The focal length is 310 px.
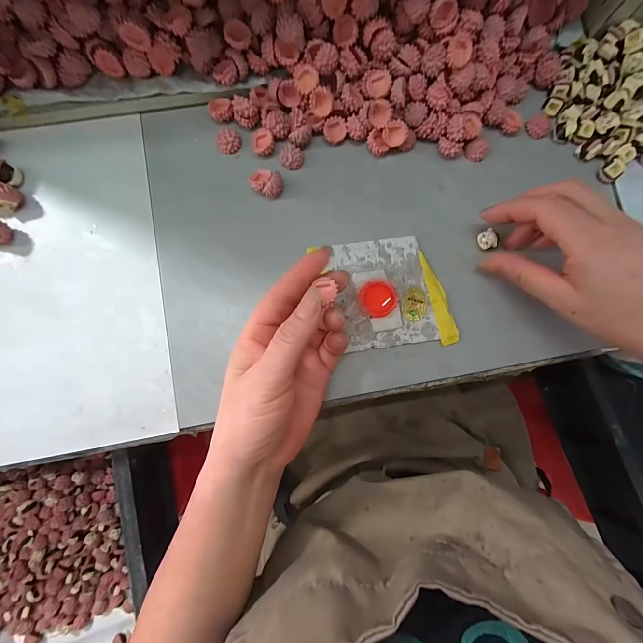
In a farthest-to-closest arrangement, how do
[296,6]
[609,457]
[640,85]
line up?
[609,457] → [640,85] → [296,6]

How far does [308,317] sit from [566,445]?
0.617 meters

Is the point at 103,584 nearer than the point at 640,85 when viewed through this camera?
No

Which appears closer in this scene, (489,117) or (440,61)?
(440,61)

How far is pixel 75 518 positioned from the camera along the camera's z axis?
1.486 feet

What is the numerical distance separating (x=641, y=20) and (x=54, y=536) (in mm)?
905

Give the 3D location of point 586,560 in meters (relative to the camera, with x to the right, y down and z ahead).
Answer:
(0.149, 0.134, 0.174)

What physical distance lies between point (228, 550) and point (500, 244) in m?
0.312

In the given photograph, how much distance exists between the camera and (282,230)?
0.269 m

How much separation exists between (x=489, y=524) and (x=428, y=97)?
322mm

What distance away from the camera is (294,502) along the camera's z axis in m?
0.346

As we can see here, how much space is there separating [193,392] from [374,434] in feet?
0.653

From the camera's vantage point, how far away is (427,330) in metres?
0.253

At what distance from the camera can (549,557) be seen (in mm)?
172

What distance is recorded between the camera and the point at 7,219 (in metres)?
0.248

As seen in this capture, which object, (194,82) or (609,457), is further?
(609,457)

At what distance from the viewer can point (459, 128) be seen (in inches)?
10.08

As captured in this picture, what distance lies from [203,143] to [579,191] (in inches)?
11.31

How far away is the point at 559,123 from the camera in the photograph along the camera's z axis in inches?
10.96

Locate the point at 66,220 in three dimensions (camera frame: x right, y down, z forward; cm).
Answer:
(-20.7, -8.2, 25.2)

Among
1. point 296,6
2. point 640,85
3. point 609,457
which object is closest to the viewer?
point 296,6

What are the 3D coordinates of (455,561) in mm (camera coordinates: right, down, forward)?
(80, 143, 185)

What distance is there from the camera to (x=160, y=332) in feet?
0.813
